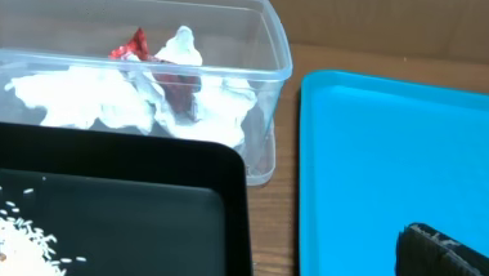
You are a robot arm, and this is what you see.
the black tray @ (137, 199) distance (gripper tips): 23.9 centimetres
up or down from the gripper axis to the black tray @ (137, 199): down
